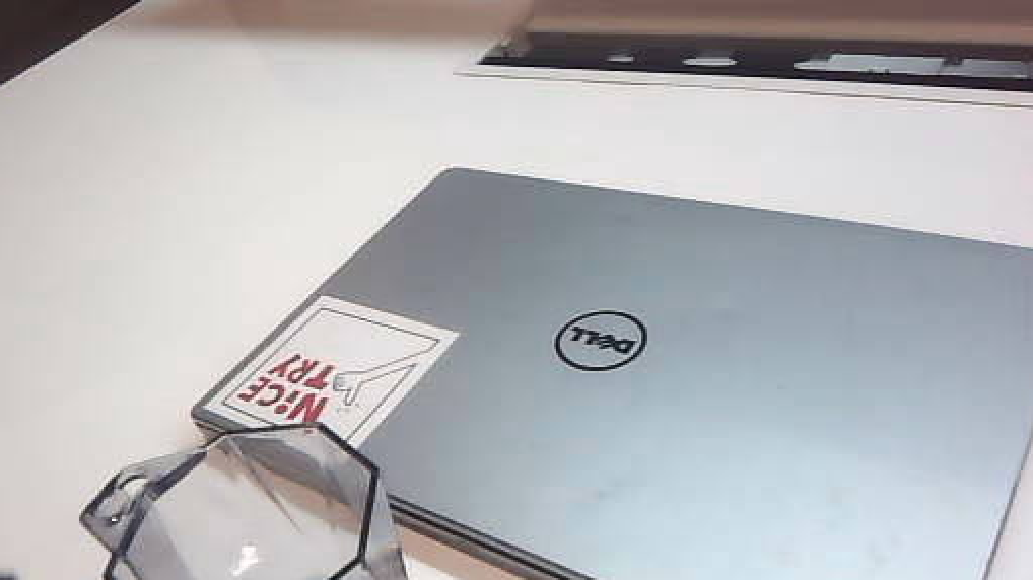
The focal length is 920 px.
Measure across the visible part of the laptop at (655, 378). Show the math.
Physical size ≈ 32.0 cm
Opposite edges: (343, 265), (1009, 507)
Apparent size = √((1009 - 343)² + (507 - 265)²) = 709 px
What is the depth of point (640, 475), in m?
0.346
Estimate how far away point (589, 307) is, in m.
0.425
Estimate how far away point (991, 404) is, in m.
0.332
